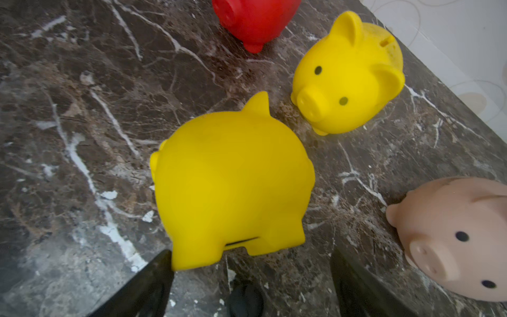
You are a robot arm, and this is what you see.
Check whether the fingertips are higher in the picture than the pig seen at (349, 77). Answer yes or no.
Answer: No
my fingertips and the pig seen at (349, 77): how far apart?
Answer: Around 15.9 centimeters
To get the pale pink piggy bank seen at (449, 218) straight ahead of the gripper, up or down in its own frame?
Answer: Down
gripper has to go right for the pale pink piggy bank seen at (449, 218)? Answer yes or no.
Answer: Yes
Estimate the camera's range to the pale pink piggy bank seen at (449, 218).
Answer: Around 16.0 centimeters
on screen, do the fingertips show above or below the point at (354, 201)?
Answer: Below
